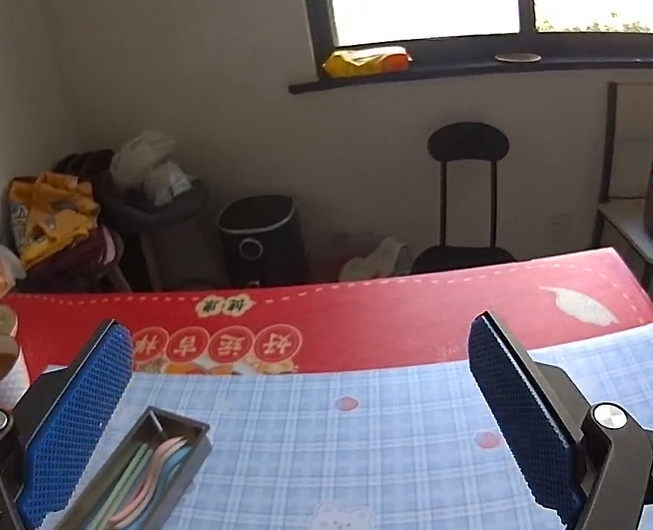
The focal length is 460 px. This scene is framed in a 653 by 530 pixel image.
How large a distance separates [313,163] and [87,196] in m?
0.682

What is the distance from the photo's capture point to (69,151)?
4.368 ft

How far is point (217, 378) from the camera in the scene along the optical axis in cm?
63.3

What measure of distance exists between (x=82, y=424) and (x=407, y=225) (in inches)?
57.32

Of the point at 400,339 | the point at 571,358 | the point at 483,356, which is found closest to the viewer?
the point at 483,356

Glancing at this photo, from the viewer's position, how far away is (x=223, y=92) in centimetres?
130.4

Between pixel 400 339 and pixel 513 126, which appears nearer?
pixel 400 339

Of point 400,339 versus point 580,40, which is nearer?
point 400,339

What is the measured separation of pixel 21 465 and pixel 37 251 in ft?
3.514

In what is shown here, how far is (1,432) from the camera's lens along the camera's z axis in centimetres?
6.6

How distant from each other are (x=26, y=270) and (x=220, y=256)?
27.56 inches

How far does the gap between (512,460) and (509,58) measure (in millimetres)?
1190

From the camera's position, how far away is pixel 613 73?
1.198 meters

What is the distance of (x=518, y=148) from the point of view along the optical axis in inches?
53.32

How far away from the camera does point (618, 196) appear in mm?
1422

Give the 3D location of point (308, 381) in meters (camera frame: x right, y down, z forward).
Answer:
(-0.023, 0.158, 0.615)

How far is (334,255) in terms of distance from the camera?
1.552 meters

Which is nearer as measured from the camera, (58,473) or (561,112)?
(58,473)

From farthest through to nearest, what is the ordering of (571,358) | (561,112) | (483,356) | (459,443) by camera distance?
1. (561,112)
2. (571,358)
3. (459,443)
4. (483,356)

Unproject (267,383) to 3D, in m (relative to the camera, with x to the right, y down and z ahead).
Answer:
(-0.079, 0.163, 0.618)

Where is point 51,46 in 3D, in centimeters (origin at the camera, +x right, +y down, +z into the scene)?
(-90.1, -69.2, 119.8)

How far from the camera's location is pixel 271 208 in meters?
1.374

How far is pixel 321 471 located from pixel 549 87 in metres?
1.283
